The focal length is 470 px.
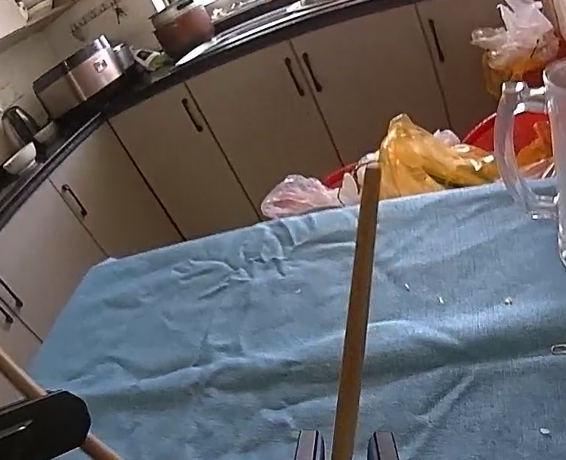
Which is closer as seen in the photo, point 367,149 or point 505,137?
point 505,137

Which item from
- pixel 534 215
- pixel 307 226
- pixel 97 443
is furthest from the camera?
pixel 307 226

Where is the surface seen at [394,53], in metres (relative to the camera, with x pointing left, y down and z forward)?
(-0.293, -0.506, 1.221)

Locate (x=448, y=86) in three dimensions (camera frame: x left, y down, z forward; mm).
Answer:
(-456, -427, 1237)

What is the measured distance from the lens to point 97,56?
4.894 feet

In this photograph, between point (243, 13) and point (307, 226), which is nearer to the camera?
point (307, 226)

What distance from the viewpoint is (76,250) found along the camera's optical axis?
1.354 meters

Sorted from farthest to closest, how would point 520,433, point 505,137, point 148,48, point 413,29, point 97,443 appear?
1. point 148,48
2. point 413,29
3. point 505,137
4. point 520,433
5. point 97,443

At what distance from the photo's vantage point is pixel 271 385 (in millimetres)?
333

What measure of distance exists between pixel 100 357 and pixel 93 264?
3.388 feet

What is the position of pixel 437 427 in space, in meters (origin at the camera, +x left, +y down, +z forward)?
(-0.092, 0.117, 0.251)

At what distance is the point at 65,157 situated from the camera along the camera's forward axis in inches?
53.93

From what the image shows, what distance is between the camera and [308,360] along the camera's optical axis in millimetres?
334

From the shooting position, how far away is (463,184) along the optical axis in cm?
70.8

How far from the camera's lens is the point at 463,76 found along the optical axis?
3.943ft

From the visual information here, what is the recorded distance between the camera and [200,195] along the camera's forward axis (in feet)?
5.587

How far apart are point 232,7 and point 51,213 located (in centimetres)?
113.0

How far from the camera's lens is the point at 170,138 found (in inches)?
61.80

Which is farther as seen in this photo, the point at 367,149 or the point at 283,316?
the point at 367,149

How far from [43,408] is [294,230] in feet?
1.228

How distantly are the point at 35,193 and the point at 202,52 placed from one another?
69.5 centimetres

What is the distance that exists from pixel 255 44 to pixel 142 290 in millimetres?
994

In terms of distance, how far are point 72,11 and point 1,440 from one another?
2.247 m
